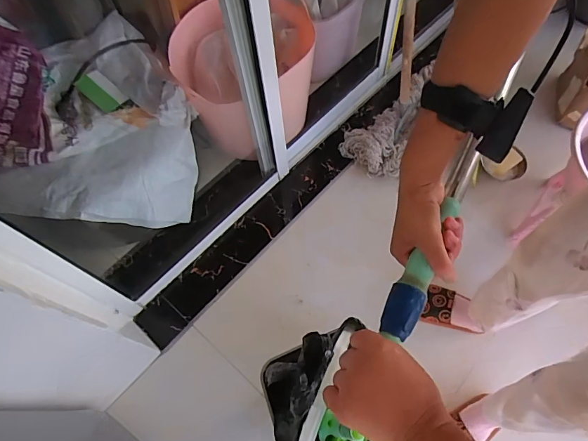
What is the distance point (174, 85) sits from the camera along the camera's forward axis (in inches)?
39.71

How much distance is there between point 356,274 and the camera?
117.3 cm

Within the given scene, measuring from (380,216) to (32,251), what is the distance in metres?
0.856

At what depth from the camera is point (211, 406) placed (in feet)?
3.514

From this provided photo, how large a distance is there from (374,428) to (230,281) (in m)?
0.880

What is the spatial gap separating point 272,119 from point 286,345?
25.11 inches

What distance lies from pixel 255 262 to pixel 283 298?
5.08 inches

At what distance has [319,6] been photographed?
1.285 metres

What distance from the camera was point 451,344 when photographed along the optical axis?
3.640 ft

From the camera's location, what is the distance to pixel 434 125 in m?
0.378

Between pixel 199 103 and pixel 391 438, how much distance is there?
0.928 meters

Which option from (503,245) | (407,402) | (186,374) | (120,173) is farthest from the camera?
(503,245)

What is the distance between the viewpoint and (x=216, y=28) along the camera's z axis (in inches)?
46.00

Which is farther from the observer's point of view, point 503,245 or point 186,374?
point 503,245

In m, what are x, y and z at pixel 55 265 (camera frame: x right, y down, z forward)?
(-0.450, 0.084, 0.809)

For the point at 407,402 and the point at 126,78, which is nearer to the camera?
the point at 407,402

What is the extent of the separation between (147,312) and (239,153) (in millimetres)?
545

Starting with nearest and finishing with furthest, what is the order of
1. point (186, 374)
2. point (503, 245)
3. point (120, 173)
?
point (120, 173)
point (186, 374)
point (503, 245)

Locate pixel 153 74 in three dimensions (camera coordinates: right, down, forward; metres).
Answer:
(-0.358, -0.375, 1.068)

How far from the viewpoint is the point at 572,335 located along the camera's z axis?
1060 mm

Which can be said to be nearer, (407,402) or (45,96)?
(407,402)

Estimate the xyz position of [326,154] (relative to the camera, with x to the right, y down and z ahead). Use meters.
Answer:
(0.109, -0.218, 1.335)

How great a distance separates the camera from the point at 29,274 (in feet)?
2.489
